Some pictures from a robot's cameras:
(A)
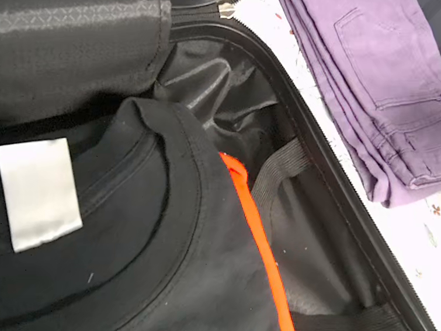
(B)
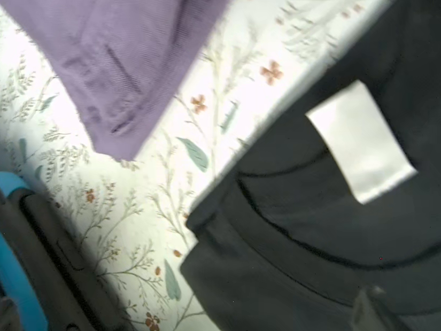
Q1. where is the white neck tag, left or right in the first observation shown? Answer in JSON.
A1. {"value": "left"}

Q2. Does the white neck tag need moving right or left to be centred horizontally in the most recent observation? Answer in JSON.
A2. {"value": "left"}

